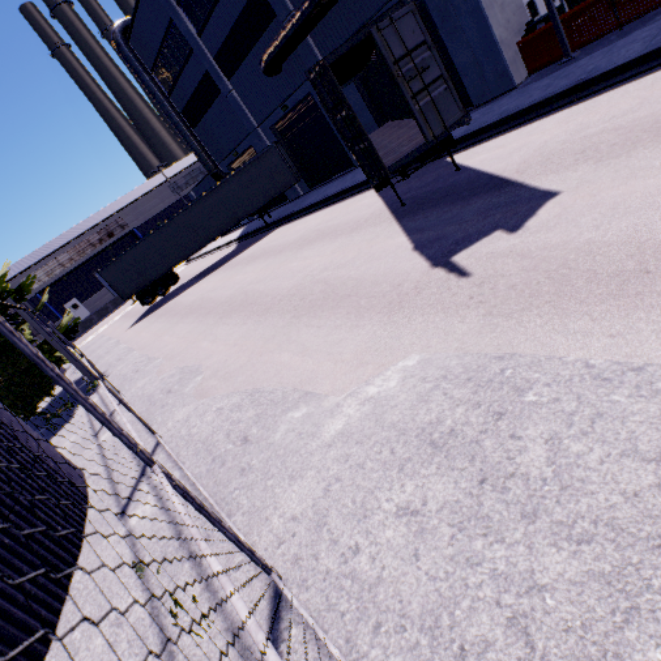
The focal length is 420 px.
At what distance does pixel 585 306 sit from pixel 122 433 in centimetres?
428

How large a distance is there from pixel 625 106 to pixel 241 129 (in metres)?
24.9

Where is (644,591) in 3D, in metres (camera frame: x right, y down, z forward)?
(1.59, 1.31, 2.17)

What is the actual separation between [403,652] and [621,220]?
5035 mm

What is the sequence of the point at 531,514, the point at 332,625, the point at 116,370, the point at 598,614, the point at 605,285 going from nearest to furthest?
the point at 598,614, the point at 531,514, the point at 332,625, the point at 605,285, the point at 116,370

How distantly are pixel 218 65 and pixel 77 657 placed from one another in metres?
28.2

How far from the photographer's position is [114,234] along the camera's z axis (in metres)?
49.8

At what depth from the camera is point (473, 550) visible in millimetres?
2842

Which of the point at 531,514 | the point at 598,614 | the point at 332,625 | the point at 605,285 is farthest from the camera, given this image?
the point at 605,285

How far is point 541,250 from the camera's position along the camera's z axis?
5.43 metres

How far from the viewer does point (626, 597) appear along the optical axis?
2196 millimetres

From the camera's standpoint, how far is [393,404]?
4571mm

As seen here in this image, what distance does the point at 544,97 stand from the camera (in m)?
10.5

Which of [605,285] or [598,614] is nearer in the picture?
[598,614]

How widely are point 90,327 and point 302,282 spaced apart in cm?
4352

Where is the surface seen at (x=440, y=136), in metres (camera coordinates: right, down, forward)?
(2.15, -3.79, 7.91)

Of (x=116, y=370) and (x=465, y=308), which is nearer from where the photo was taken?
(x=465, y=308)

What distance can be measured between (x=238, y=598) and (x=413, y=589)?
1.70 meters

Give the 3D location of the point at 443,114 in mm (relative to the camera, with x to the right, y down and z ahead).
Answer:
(2102, -4031, 7518)

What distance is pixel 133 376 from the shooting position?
13.3 meters

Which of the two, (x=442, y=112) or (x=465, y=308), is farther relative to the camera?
(x=442, y=112)

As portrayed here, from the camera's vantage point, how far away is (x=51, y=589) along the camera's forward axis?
207 inches

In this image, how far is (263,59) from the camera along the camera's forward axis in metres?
19.9
